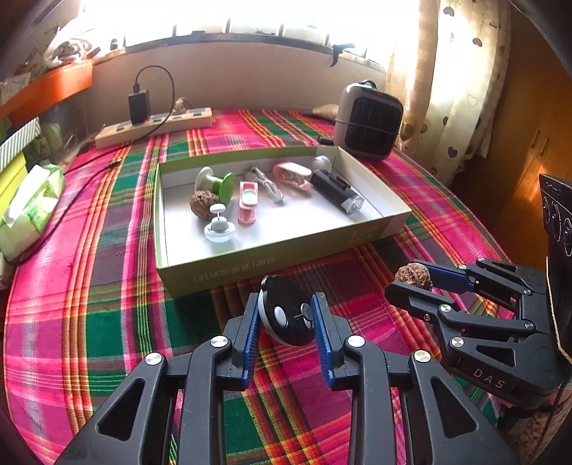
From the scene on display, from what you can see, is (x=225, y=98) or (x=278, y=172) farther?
(x=225, y=98)

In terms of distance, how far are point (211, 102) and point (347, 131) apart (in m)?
0.376

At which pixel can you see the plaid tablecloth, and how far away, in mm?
(107, 322), 118 mm

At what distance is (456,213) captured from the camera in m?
0.314

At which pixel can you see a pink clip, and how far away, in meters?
[247,204], 0.190 meters

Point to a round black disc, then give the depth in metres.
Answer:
(286,311), 0.106 metres

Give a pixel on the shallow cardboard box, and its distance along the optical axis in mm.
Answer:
(272,265), 165 mm

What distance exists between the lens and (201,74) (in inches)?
15.92

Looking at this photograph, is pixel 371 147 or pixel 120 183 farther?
pixel 371 147

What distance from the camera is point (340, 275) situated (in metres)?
0.184

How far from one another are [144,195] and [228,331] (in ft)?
0.685

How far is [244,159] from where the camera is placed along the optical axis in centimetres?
24.4

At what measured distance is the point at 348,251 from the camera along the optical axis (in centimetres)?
20.3

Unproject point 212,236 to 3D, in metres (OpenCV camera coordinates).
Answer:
(-0.059, -0.006, 0.170)

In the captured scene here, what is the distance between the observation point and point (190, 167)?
0.724 feet

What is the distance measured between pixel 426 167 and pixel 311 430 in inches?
40.79

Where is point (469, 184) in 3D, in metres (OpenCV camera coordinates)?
(0.868, -0.283, 0.749)

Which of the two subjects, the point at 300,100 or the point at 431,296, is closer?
the point at 431,296

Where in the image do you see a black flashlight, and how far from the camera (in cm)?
(336, 191), 23.8 cm

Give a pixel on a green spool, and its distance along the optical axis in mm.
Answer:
(218, 184), 202 mm

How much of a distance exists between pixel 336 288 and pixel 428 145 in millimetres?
885

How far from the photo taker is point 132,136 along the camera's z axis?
31.2 cm

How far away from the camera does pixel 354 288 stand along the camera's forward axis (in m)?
0.178
